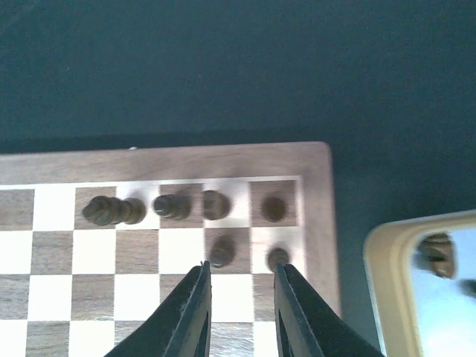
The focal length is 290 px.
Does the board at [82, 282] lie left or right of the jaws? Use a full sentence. The side of the gripper that the board at [82, 282] is on is the left.
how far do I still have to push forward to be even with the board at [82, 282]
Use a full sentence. In the pointing direction, the distance still to close between the jaws and the board at [82, 282] is 7.1 cm.
